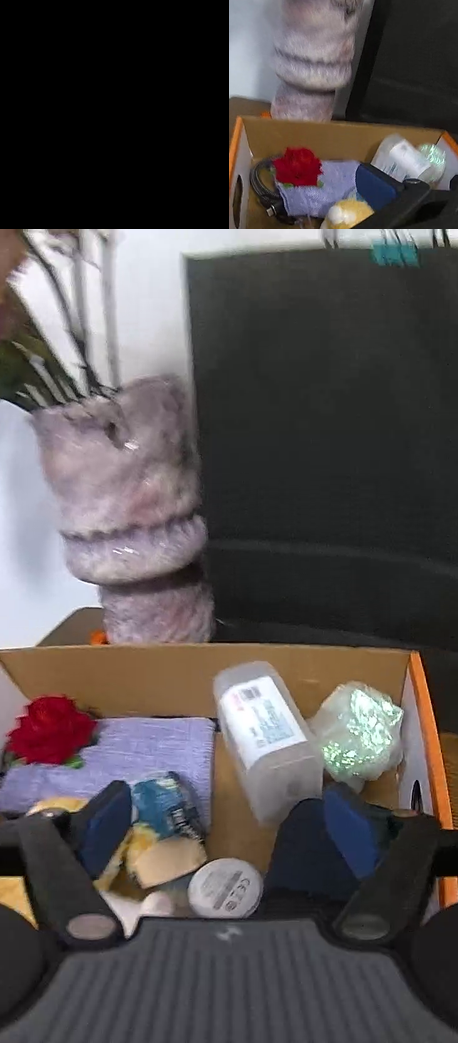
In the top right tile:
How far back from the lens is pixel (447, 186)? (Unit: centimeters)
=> Looks like 38.8cm.
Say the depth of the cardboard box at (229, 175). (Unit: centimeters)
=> Around 23.1cm.
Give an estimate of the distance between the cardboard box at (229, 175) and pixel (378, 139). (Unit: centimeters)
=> I get 22.8cm.
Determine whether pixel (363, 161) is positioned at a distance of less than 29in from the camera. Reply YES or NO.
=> YES
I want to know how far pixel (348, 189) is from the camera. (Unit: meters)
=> Estimated at 0.342m.
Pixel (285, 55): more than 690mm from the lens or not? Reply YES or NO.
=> NO
